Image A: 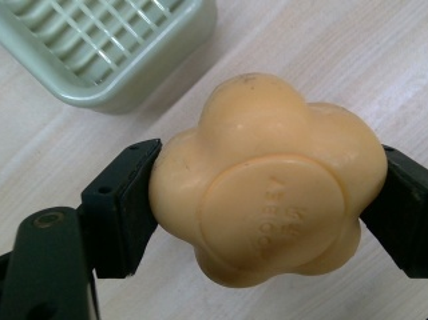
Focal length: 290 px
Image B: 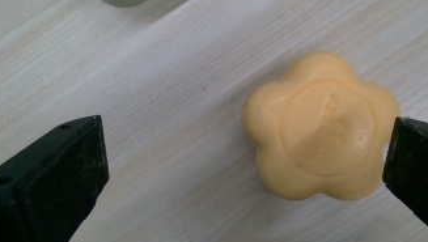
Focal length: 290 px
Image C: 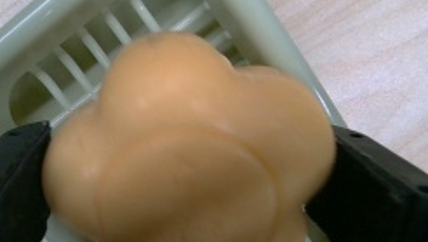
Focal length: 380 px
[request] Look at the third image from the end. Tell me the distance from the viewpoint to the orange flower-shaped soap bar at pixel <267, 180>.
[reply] Estimated at 68 mm.
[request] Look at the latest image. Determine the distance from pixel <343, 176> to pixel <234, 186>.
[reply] Looks like 30 mm.
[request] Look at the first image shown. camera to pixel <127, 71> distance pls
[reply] The depth is 122 mm.
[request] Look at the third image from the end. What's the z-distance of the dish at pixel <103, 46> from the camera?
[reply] I'd estimate 140 mm.
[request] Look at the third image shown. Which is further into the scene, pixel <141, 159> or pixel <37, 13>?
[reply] Pixel <37, 13> is farther.
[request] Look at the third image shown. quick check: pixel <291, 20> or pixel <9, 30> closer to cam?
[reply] Pixel <9, 30>, I think.
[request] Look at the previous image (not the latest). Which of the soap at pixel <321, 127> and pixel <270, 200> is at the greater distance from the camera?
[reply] Pixel <270, 200> is farther.
